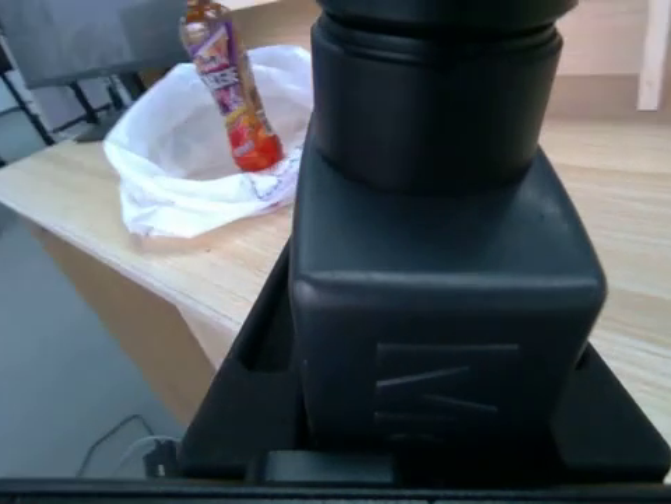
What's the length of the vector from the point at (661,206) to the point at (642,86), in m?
Straight line: 0.181 meters.
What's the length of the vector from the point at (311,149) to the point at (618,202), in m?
Straight line: 0.339 meters.
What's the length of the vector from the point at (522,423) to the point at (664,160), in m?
Straight line: 0.393 meters.
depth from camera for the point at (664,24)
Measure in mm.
Estimated at 390 millimeters.
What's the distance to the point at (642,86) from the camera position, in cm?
42.3 centimeters, roughly.
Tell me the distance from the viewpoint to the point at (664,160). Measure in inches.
About 14.1 inches.
